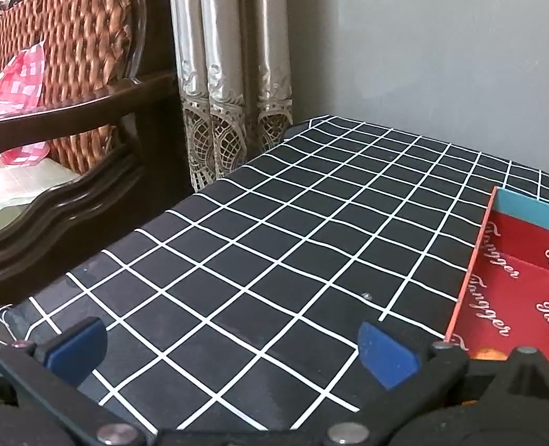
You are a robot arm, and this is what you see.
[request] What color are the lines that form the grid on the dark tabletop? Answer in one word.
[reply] White
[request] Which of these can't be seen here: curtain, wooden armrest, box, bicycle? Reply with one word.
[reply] Bicycle
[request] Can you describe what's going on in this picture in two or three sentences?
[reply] A gripper with blue pads reaches over a table covered in a dark, gridded surface. A box with a red interior sits at the right edge, with something orange partly visible near the gripper. Behind the table are a carved wooden seat, pale curtains with a lacy trim and a plain grey wall.
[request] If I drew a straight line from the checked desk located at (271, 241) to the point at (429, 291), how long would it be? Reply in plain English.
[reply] Straight line: 13.5 cm.
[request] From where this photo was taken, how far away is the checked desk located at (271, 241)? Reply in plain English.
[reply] The camera is 32.7 cm from the checked desk located at (271, 241).
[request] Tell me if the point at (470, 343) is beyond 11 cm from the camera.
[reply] yes
